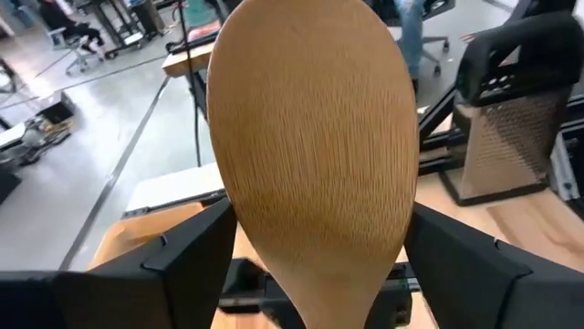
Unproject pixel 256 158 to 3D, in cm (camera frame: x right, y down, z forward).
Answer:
(-1.1, -0.3, 9.0)

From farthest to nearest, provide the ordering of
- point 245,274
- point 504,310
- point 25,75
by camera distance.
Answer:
1. point 25,75
2. point 245,274
3. point 504,310

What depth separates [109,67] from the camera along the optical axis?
4.810 metres

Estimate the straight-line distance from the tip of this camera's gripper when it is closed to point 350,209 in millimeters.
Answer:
19

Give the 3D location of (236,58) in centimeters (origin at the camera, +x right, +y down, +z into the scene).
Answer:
(-1.6, -3.0, 8.3)

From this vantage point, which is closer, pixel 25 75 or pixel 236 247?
pixel 236 247

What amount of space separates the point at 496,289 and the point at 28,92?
579.3cm

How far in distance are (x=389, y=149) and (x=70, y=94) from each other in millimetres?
5634

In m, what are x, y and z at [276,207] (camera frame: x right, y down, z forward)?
(-0.006, 0.013, 0.094)

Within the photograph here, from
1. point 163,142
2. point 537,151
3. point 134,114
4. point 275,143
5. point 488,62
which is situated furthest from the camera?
point 134,114

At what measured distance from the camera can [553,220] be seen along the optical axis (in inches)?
15.43

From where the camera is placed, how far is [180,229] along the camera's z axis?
0.080 meters

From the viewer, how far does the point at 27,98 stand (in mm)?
4101

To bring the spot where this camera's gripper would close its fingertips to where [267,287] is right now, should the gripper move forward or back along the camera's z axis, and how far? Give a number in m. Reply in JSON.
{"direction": "forward", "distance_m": 0.079}

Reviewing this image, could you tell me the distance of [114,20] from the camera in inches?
194.68

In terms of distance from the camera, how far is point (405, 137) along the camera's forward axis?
8.5 centimetres

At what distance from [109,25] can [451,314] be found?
6256 millimetres

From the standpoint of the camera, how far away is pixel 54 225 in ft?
7.240

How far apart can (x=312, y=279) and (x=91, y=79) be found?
18.906 ft

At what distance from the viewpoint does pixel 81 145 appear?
310.8 centimetres

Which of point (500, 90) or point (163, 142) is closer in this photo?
point (500, 90)

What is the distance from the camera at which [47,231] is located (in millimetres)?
2171

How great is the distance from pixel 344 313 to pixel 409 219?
43mm

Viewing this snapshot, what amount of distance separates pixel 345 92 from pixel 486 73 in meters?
0.321

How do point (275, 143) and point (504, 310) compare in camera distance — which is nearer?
point (504, 310)

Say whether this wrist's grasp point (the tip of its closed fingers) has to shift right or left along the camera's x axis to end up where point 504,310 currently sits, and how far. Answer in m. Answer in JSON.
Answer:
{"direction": "right", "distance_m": 0.033}

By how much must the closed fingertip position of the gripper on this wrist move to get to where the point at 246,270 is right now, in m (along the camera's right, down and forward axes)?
(-0.044, 0.056, 0.105)
